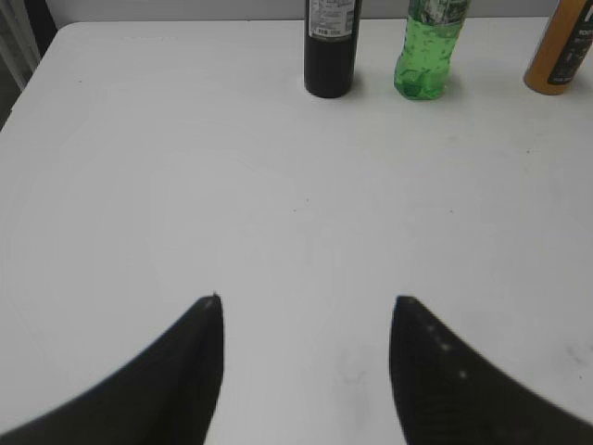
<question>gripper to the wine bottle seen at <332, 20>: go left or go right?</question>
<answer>right</answer>
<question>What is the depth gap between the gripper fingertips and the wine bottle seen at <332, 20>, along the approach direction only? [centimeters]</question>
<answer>about 40.1 cm</answer>
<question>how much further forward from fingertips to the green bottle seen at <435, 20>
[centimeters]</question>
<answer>about 40.0 cm</answer>
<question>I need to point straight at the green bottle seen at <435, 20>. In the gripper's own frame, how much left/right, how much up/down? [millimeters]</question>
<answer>right: 135 mm; up: 81 mm</answer>
